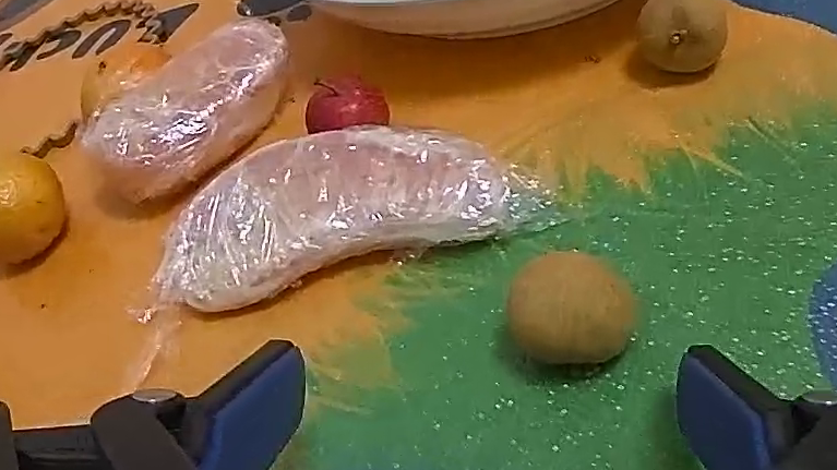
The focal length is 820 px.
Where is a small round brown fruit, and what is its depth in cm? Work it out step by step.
Position in the image: (569, 310)
Edge pixels: (504, 310), (638, 310)
Span in the image = 638 − 504 = 134 px
Actual span ≈ 2.9 cm
Distance from the camera = focal length × actual span / span in the image = 820 × 2.9 / 134 = 17.7 cm
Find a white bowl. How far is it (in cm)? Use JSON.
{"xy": [465, 13], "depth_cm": 24.1}
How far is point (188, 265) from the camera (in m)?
0.210
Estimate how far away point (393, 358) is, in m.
0.192
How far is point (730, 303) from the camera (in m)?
0.182
